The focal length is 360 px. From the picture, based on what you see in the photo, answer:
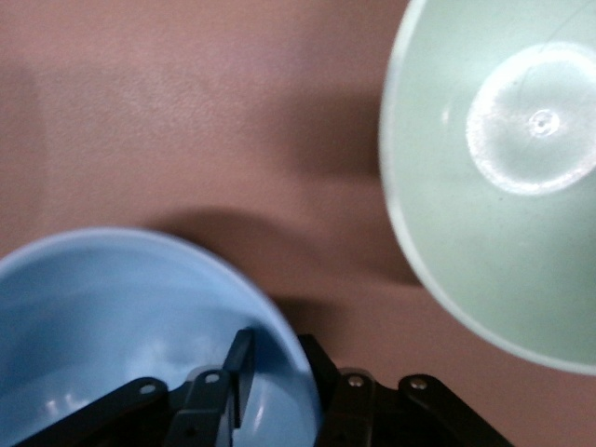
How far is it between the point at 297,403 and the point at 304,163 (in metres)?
0.091

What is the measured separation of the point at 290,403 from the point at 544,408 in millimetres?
123

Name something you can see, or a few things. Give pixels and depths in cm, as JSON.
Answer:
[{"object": "blue bowl", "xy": [102, 326], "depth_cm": 15.0}]

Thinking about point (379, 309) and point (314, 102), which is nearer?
point (314, 102)

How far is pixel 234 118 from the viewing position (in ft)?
0.456

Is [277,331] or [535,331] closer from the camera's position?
[535,331]

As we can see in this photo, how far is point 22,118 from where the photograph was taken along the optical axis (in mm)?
143

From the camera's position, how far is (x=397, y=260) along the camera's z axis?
15.2 centimetres

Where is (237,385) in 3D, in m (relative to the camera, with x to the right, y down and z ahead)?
(-0.023, 0.056, 0.129)

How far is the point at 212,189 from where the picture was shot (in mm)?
147

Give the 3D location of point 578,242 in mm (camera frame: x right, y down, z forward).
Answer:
(101, 5, 130)

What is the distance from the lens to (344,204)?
0.480 ft

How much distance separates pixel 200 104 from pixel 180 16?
0.031 m

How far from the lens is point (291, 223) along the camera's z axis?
150 mm

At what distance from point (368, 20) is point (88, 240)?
126 mm

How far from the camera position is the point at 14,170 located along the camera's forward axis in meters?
0.150

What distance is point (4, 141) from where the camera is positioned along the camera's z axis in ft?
0.480
